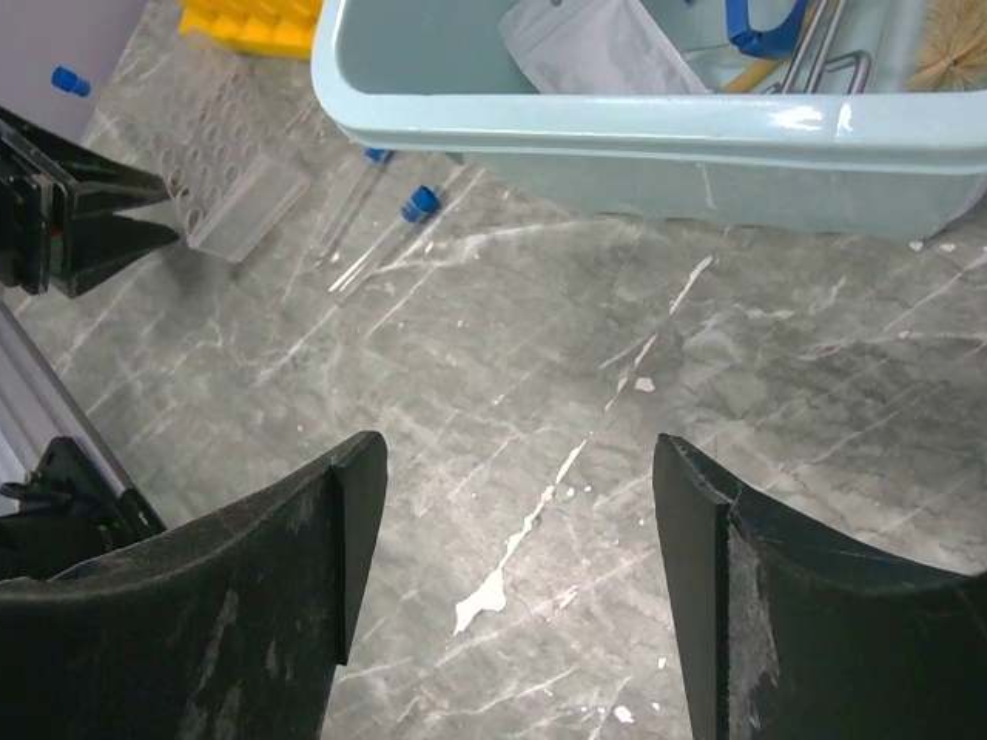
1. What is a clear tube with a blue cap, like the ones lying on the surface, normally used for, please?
It is normally used for holding small samples or liquids.
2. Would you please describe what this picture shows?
The picture shows black gripper fingers over a grey marbled surface, with a light blue bin holding various items, clear tubes with blue caps, a clear rack and part of a yellow object.
3. How far would my fingertips travel in a straight line to get to the brush @ [966, 39]? Round it.
19cm.
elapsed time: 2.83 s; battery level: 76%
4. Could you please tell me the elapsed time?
The elapsed time is 2.83 s.
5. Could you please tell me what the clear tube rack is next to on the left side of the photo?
The clear rack is next to the black gripper fingers on the left.
